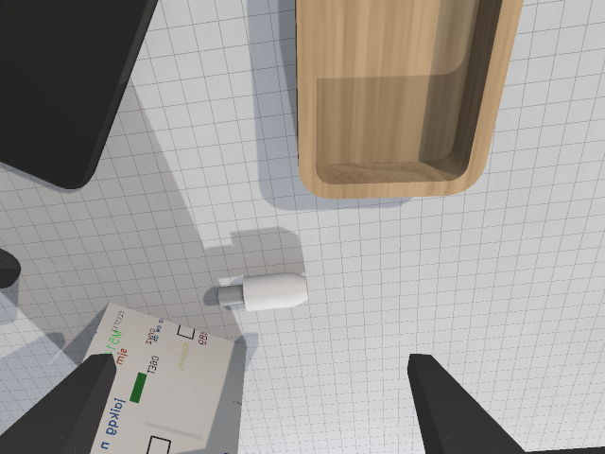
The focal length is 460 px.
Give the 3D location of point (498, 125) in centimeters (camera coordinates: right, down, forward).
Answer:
(7.7, -4.0, 18.8)

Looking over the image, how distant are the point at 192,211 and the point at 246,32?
0.079 m

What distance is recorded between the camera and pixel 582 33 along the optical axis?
0.557 feet

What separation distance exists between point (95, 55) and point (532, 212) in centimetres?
18.9

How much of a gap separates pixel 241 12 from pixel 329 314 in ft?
0.487

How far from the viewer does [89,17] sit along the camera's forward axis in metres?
0.152

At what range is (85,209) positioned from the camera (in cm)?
20.1

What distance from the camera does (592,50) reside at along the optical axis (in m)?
0.173

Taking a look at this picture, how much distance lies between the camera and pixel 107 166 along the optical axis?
190mm

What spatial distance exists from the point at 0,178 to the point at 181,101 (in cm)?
8.8

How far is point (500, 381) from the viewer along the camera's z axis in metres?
0.274

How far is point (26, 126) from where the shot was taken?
171 millimetres

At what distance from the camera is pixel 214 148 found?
0.188m

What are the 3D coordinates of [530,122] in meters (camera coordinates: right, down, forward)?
(0.090, -0.041, 0.187)
